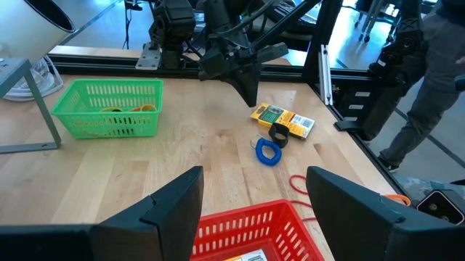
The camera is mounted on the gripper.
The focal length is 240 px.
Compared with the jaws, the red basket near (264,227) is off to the right.
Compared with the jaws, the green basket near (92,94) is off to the left.
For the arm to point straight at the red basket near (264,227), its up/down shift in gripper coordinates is 13.0 centimetres down.
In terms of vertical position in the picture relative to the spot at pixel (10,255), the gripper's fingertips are further up.
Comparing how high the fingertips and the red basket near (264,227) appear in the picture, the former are higher.
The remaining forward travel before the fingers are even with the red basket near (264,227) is 11.1 centimetres.
